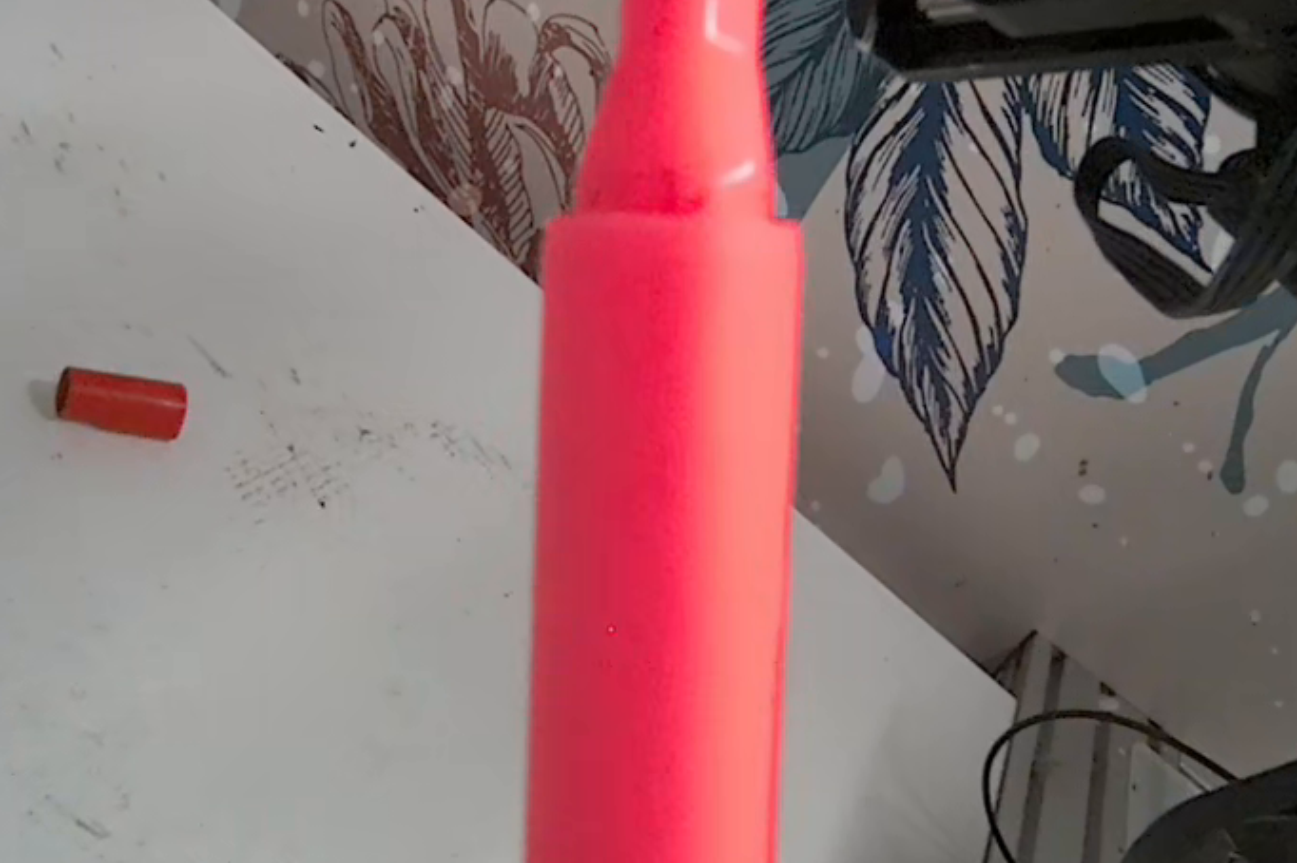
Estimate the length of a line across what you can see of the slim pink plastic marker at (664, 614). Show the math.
True size ≈ 1.4 cm
Edges: (534, 610), (783, 618)
Size in pixels = √((783 - 534)² + (618 - 610)²) = 249 px
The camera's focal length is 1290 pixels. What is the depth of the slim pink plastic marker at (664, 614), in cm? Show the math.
Distance from the camera = focal length × true size / size in pixels = 1290 × 1.4 / 249 = 7.3 cm
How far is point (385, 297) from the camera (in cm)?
57.7
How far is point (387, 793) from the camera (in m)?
0.374
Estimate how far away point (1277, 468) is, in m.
0.608
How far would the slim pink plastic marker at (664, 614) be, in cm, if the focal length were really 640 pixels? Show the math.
Distance from the camera = focal length × true size / size in pixels = 640 × 1.4 / 249 = 3.6 cm
